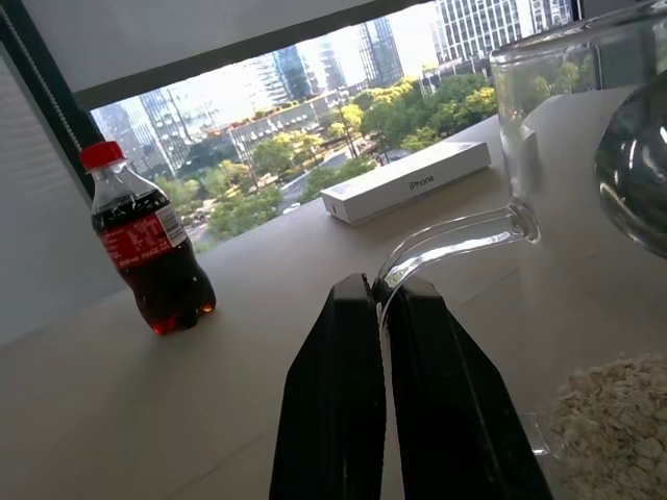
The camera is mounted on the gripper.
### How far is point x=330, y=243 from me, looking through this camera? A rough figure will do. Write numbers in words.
four hundred fifty-six millimetres

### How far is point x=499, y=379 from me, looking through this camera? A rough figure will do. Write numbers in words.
sixty-five millimetres

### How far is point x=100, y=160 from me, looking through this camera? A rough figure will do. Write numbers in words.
three hundred seventeen millimetres

